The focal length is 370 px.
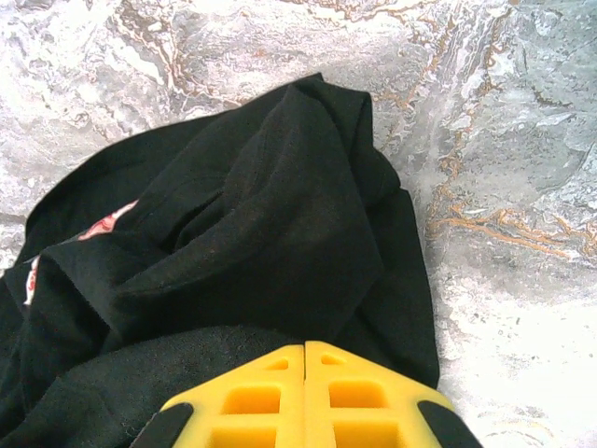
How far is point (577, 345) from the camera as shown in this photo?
16.6cm

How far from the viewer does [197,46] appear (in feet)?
0.96

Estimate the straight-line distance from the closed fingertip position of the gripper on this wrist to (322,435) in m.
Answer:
0.04

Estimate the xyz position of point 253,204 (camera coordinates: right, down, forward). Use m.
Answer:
(-0.018, -0.007, 0.140)

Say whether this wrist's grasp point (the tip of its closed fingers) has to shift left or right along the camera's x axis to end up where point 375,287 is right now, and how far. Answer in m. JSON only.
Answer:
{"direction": "right", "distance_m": 0.036}

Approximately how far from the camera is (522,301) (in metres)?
0.18

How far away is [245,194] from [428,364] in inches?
4.70

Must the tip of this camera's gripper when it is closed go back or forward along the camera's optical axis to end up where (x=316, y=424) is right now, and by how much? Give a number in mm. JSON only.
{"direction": "back", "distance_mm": 36}

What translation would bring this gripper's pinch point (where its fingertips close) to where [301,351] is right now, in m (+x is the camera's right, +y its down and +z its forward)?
(-0.001, -0.006, -0.008)

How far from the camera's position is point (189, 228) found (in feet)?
0.64

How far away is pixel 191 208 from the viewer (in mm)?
198

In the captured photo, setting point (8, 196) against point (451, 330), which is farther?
point (8, 196)

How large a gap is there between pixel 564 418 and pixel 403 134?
0.528ft

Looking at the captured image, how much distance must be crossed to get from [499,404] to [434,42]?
199 mm

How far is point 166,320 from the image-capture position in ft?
0.49

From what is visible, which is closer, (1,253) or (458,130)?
(458,130)

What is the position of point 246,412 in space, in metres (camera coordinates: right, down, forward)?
(-0.011, 0.038, 0.073)

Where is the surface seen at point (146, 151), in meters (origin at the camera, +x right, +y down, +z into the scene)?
(-0.125, -0.059, 0.296)

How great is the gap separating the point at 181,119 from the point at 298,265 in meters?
0.20

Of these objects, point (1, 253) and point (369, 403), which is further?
point (1, 253)

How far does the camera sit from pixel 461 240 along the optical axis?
19.3cm

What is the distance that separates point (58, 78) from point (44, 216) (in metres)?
0.15

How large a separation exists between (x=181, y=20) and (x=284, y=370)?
0.32m

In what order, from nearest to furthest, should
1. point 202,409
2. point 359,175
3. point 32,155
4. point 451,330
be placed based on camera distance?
1. point 202,409
2. point 359,175
3. point 451,330
4. point 32,155

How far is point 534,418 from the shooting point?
170mm

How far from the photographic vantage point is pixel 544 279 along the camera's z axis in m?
0.17

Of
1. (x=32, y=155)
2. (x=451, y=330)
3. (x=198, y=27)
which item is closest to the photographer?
(x=451, y=330)
